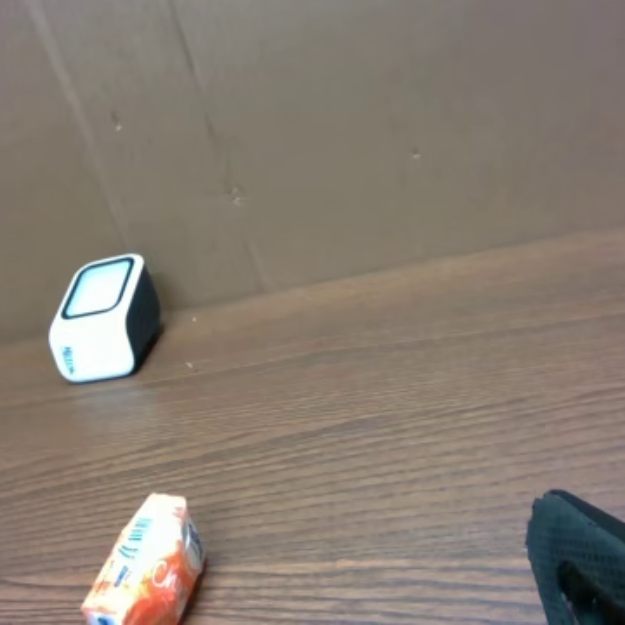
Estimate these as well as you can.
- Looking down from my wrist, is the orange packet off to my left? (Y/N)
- Y
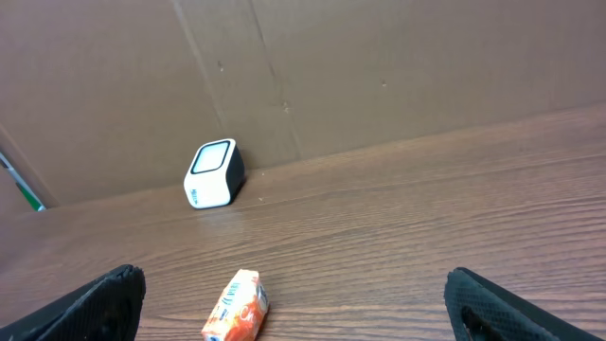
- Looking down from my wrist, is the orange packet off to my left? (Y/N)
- Y
